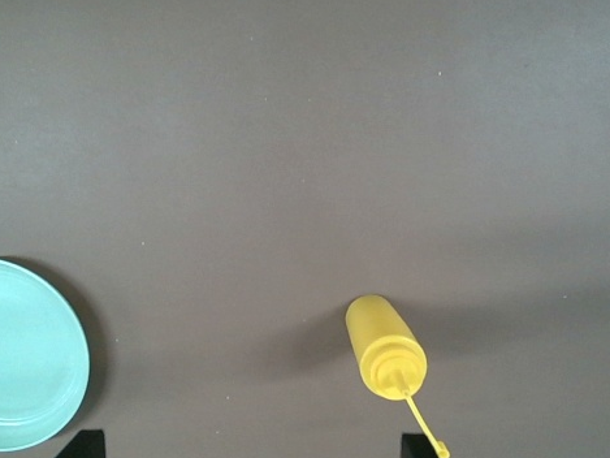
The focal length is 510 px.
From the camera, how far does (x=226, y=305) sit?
0.487 m

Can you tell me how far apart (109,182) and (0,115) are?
118 mm

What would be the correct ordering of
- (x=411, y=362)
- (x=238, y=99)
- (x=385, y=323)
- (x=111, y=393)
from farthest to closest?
(x=111, y=393), (x=238, y=99), (x=385, y=323), (x=411, y=362)

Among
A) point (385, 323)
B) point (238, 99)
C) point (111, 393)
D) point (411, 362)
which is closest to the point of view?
point (411, 362)

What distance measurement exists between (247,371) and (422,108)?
30.1 centimetres

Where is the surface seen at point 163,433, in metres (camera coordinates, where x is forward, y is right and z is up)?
(0.503, -0.147, -0.212)

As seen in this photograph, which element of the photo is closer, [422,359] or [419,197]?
[422,359]

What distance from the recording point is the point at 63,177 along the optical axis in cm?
47.2

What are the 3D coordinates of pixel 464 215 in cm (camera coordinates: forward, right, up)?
(47.7, 14.9, 1.2)

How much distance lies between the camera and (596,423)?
1.651 feet

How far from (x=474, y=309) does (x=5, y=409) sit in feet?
1.586

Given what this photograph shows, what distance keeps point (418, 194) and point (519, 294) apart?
0.139 m

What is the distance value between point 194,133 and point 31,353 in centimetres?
27.4

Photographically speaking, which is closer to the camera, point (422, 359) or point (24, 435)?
point (422, 359)

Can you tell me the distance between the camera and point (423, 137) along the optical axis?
469 millimetres

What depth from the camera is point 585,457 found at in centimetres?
50.8

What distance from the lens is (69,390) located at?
1.596 feet

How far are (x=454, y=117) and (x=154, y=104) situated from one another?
10.80 inches

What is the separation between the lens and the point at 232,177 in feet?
1.550

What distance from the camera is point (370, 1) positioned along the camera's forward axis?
456mm

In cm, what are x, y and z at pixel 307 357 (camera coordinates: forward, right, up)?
(49.4, 0.2, -12.7)

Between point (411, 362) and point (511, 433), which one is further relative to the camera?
point (511, 433)

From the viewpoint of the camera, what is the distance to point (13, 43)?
0.457 meters
